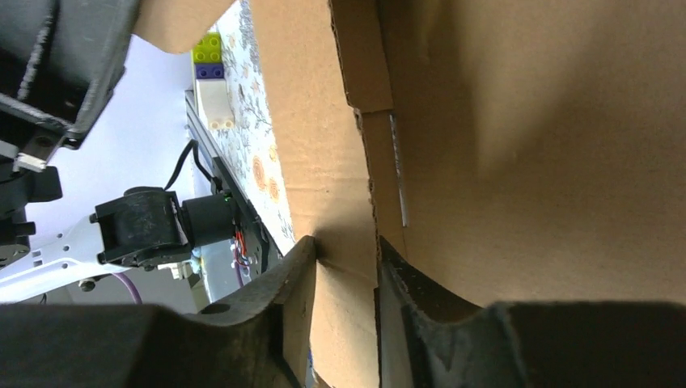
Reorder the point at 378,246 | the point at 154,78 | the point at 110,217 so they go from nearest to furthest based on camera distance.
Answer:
1. the point at 378,246
2. the point at 110,217
3. the point at 154,78

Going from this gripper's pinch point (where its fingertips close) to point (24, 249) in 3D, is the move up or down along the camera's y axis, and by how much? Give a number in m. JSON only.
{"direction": "down", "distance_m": 0.021}

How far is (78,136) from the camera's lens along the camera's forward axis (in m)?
0.167

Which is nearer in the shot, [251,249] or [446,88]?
[446,88]

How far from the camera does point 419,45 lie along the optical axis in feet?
0.510

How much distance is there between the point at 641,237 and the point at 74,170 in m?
0.770

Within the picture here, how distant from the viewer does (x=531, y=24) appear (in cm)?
11.5

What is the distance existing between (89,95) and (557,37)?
19.0cm

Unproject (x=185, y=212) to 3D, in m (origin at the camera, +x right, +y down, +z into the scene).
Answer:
(-0.195, 0.018, 0.423)

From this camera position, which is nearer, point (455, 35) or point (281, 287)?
point (281, 287)

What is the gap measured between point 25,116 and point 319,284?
0.151 meters

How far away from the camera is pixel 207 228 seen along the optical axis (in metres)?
0.431

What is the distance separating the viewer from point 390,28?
0.168 m

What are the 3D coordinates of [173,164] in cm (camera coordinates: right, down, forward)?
(-35.7, -6.9, 71.8)

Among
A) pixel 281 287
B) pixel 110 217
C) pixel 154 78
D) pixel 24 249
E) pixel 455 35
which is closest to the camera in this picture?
pixel 281 287

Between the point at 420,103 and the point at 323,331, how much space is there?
113 mm

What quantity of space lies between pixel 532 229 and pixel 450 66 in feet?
0.237

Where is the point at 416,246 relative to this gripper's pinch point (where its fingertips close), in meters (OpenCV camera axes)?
(0.038, 0.008, 0.037)

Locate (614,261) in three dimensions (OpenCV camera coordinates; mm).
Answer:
(84, 20, 108)

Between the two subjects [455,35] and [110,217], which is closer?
[455,35]

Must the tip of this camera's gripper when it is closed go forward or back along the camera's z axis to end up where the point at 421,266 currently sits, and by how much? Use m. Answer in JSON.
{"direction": "forward", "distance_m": 0.036}

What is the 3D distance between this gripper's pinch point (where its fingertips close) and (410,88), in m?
0.078

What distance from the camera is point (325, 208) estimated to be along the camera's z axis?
0.449ft

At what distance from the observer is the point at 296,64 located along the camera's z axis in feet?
0.435

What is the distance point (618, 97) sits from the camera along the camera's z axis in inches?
3.91

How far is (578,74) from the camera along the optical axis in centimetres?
10.7

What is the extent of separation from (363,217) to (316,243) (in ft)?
0.117
